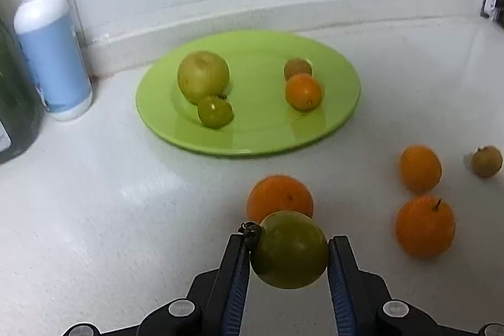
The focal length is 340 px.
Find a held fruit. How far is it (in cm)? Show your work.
Location: (279, 196)
Opposite edges: (247, 200), (311, 194)
Apparent size = √((311 - 247)² + (200 - 194)²) = 64 px
True size ≈ 4.0 cm
Distance = focal length × true size / apparent size = 340 × 4.0 / 64 = 21.2 cm
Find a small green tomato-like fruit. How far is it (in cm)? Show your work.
Location: (215, 111)
Opposite edges: (198, 117), (231, 107)
Apparent size = √((231 - 198)² + (117 - 107)²) = 34 px
True size ≈ 2.9 cm
Distance = focal length × true size / apparent size = 340 × 2.9 / 34 = 29.0 cm
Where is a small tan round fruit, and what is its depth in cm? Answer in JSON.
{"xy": [486, 161], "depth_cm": 25.1}
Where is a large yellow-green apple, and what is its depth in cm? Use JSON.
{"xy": [204, 74], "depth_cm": 28.5}
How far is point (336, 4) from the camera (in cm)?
45.3
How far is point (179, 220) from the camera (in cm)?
22.8
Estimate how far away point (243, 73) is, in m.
0.359
